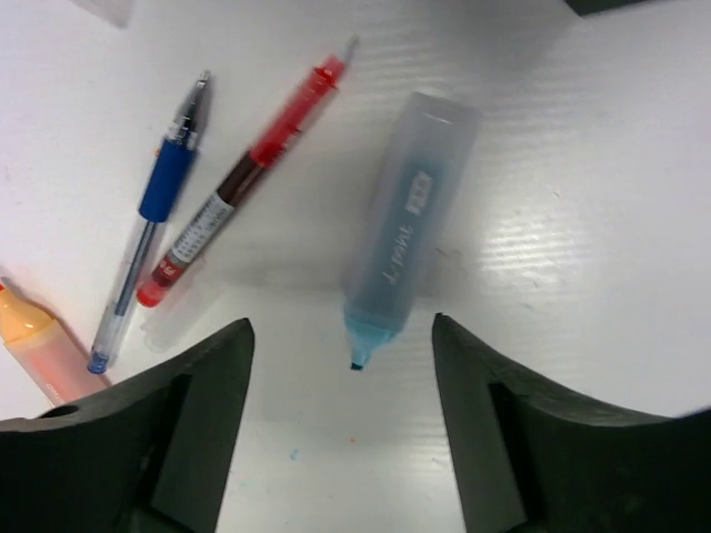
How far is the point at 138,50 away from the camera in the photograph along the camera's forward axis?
0.14 meters

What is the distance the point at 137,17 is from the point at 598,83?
5.48 inches

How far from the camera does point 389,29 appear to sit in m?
0.13

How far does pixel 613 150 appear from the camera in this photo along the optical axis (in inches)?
5.33

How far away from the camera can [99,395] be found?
3.36 inches

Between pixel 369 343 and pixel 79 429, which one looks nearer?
pixel 79 429

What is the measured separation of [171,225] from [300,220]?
1.91 inches

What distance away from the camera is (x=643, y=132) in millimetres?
132

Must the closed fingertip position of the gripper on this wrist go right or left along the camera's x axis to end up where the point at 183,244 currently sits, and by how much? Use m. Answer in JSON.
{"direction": "left", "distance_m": 0.057}

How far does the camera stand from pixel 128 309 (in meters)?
0.18

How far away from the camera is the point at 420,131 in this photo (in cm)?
13.8

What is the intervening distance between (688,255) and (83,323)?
0.771 feet

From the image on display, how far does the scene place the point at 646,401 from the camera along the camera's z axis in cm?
17.7

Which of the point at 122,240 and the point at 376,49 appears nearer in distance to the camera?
the point at 376,49

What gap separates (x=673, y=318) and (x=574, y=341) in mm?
35

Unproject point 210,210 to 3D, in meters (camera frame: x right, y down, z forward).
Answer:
(-0.050, -0.020, 0.149)

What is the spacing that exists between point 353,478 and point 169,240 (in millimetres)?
141

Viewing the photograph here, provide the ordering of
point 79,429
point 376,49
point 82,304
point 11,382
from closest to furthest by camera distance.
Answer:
point 79,429, point 376,49, point 82,304, point 11,382

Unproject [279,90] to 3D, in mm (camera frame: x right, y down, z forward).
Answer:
(-24, -56, 137)

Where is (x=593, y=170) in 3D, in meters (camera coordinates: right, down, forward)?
(0.075, -0.032, 0.139)

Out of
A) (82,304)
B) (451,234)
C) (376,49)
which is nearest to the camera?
(376,49)

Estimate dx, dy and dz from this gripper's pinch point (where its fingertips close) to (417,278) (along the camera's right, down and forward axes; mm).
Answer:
(26, -16, 6)

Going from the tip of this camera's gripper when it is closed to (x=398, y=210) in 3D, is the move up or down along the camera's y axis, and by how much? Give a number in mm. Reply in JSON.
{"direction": "up", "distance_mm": 38}

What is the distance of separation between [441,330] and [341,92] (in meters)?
0.08

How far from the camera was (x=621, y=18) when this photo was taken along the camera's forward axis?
0.393 feet

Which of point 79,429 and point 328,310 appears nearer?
point 79,429

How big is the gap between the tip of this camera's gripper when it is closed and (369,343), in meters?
0.02
